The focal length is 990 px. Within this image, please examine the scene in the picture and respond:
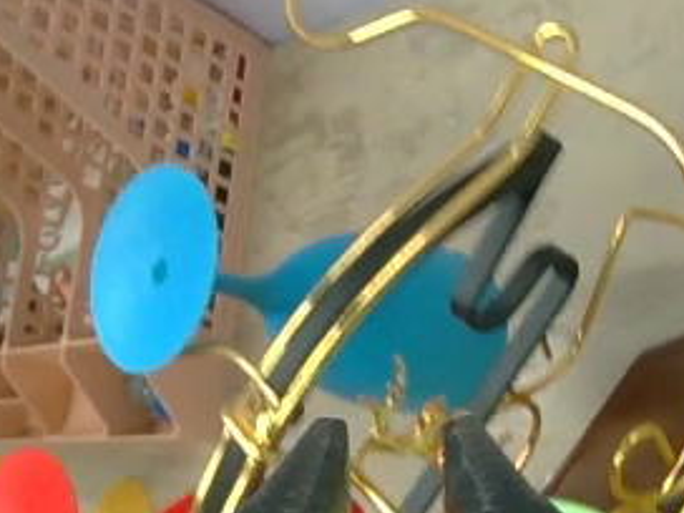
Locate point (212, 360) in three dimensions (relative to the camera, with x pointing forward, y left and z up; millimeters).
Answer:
(709, 92, -75)

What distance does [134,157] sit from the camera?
68.7cm

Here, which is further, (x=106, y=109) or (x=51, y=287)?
(x=51, y=287)

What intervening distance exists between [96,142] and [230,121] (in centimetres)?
10.2

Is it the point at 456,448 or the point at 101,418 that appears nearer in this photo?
the point at 456,448

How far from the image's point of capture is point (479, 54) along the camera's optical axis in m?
0.649

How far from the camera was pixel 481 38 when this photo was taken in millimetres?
281

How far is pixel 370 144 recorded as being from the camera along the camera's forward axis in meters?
0.693

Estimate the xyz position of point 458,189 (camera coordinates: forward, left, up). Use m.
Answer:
(0.275, -0.033, 0.018)

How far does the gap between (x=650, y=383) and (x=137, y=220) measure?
0.899ft

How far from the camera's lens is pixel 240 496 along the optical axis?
0.274m

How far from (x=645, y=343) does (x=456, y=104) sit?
0.217 metres

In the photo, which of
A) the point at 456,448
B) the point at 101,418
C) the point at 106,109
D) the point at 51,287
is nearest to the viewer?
the point at 456,448

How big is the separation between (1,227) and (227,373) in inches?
11.25

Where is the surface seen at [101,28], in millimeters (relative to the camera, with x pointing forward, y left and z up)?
(683, 160, 151)

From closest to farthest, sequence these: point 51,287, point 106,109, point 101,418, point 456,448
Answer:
1. point 456,448
2. point 106,109
3. point 101,418
4. point 51,287

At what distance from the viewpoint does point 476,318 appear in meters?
0.297

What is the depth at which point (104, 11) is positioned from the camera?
2.252 feet

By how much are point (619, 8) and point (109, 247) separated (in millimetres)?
357

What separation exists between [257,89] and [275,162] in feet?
0.216

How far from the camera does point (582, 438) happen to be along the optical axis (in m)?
0.510

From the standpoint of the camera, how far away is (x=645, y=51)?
56.5 cm
